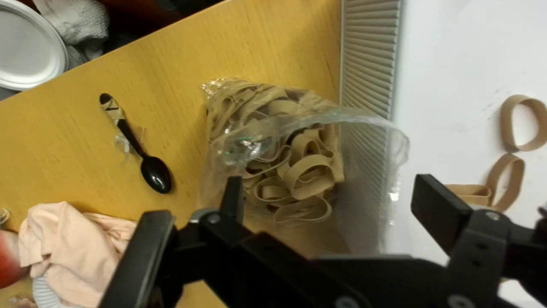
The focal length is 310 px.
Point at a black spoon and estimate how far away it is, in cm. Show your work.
Pixel: (156, 174)
Edge pixels: (103, 93), (168, 192)
Size in the image = sqrt((168 - 103)^2 + (192 - 93)^2) = 118 px
Physical size: about 15.6 cm
Distance = focal length * physical size / size in the image = 310 * 15.6 / 118 = 41.0 cm
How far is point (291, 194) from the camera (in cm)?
28.4
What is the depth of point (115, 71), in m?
0.401
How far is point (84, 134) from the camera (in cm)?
43.1
